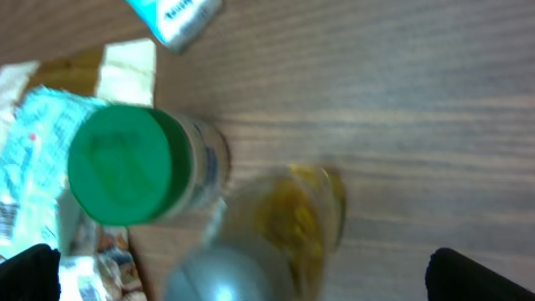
Trimming the image upward from its lower edge, which of the teal packet @ <177, 1> or the green-lidded jar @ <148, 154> is the last to be trimmed off?
Answer: the teal packet
Ranking the objects by how close they appear to the image's bottom edge, closest first, does the green-lidded jar rank above the teal packet @ <177, 1>?
Answer: yes
To slide the green-lidded jar to the nearest side edge of the photo, which way should it move, right or left?
Answer: left
In the camera image, which side of the green-lidded jar, right or left, is the one nearer the gripper?
Answer: right
